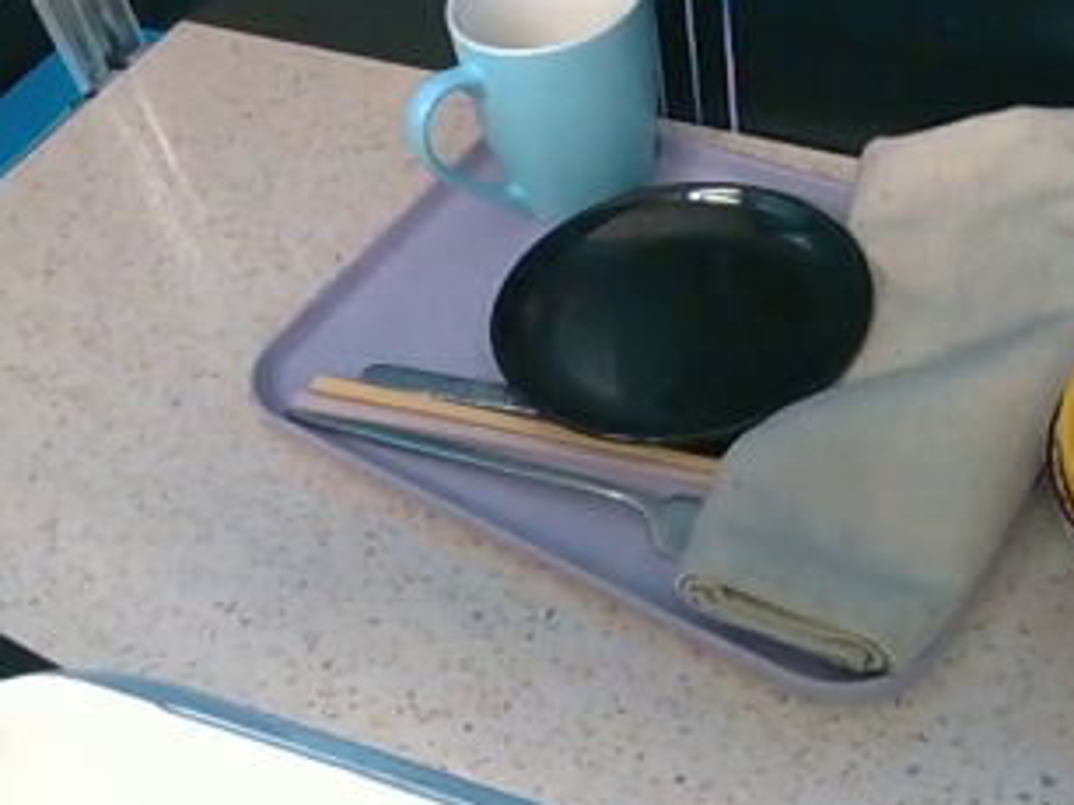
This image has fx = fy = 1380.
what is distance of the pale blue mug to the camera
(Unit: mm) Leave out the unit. 583
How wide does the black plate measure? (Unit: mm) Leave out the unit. 146
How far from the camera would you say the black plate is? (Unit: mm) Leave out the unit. 551
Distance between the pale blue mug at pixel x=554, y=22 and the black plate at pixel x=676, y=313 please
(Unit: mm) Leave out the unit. 139
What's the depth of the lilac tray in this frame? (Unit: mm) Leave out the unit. 605
